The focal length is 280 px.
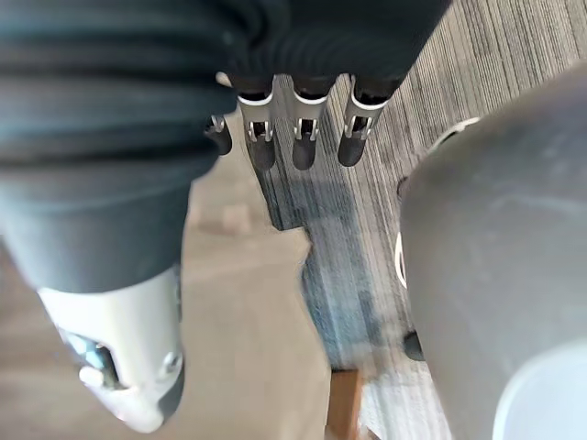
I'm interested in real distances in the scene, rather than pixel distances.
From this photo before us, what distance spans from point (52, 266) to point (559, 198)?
0.135 meters

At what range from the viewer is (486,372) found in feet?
0.324

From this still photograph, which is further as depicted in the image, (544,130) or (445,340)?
(445,340)

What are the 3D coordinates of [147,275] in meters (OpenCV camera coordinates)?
(-0.031, 0.010, 0.063)

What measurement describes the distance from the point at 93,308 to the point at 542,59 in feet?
2.873

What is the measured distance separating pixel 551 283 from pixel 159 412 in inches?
5.29

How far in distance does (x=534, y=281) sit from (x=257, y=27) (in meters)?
0.105

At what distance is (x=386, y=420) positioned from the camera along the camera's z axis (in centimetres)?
77.2

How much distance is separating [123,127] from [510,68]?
2.694 feet

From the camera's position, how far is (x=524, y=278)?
88mm

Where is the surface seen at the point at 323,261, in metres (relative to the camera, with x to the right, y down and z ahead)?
(0.100, 0.083, 0.740)

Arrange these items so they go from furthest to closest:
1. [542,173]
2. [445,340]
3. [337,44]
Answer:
1. [445,340]
2. [542,173]
3. [337,44]

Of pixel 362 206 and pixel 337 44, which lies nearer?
pixel 337 44

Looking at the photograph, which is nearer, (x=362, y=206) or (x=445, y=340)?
(x=445, y=340)

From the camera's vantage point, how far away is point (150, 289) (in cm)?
6.5

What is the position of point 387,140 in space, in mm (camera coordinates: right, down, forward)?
(241, -215, 659)

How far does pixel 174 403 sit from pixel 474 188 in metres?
0.139

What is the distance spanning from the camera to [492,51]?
0.596m

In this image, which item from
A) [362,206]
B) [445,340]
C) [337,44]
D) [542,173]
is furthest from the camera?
[362,206]

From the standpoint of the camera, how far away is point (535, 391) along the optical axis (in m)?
0.120

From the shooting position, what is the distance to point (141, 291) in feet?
0.208

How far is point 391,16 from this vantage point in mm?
62

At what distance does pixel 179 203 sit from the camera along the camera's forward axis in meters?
0.060
